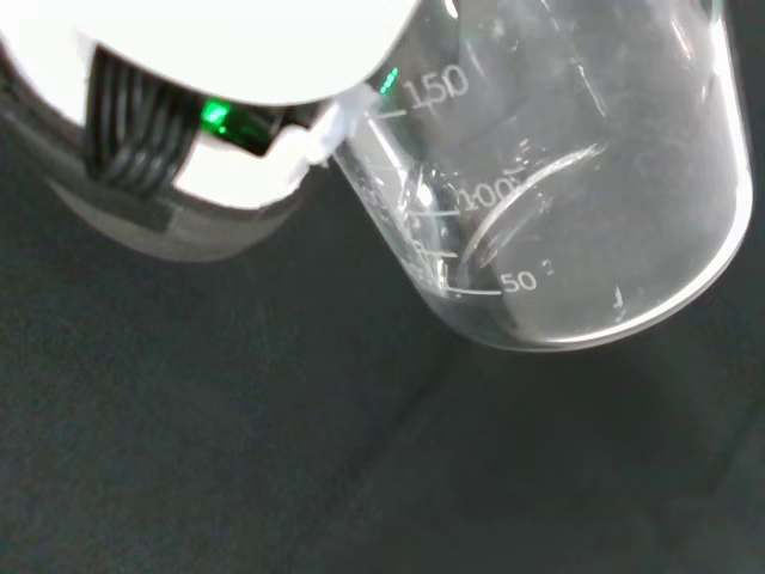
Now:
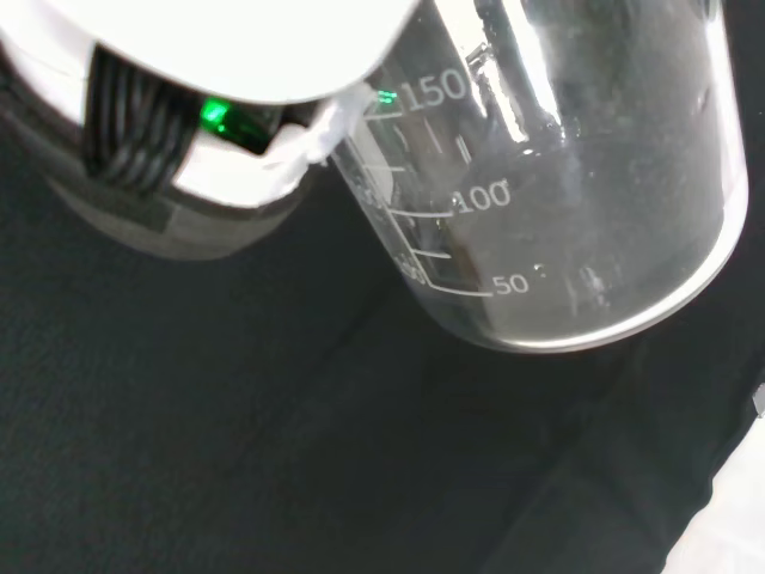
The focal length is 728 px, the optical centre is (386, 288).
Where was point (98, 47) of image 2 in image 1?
[98, 48]
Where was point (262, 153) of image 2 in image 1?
[263, 154]
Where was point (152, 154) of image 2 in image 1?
[153, 155]
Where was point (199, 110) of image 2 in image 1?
[199, 111]
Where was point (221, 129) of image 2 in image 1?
[222, 131]
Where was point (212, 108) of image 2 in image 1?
[212, 109]
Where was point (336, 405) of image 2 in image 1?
[401, 486]
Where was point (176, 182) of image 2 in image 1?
[176, 184]
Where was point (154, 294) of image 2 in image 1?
[206, 359]
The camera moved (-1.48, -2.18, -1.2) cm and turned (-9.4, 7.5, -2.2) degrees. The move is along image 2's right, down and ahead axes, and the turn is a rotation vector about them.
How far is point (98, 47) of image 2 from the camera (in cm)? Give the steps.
Same point in image 1: (98, 48)
Lens distortion: small
With the camera's turn undone = (98, 48) rotated by (9.4, -7.5, 2.2) degrees = (-33, -130)
Parallax in y = -130 − 47 = -177 px
Pixels from centre = -130 − 288 = -418 px
Depth = (focal length × move down − pixels from centre × move ahead) / parallax = (728 × (-2.18) − (-418) × (-1.2)) / (-177) = (-1587.04 − 501.6) / (-177) = -2088.64 / (-177) = 11.8 cm
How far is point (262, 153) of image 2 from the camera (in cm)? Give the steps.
Same point in image 1: (263, 154)
Lens distortion: small
With the camera's turn undone = (263, 154) rotated by (9.4, -7.5, 2.2) degrees = (162, 12)
Parallax in y = 12 − 153 = -141 px
Pixels from centre = 12 − 288 = -276 px
Depth = (focal length × move down − pixels from centre × move ahead) / parallax = (728 × (-2.18) − (-276) × (-1.2)) / (-141) = (-1587.04 − 331.2) / (-141) = -1918.24 / (-141) = 13.6 cm
